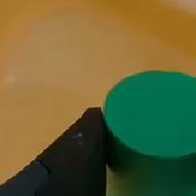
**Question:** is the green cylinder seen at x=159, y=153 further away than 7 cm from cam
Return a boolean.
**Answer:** True

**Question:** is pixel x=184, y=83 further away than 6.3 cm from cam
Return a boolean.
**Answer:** True

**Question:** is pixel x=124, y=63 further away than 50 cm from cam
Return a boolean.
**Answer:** False

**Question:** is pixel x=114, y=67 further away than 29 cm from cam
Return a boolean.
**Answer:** False

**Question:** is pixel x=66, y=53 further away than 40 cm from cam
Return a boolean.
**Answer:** False

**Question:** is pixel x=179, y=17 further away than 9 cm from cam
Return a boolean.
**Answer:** True

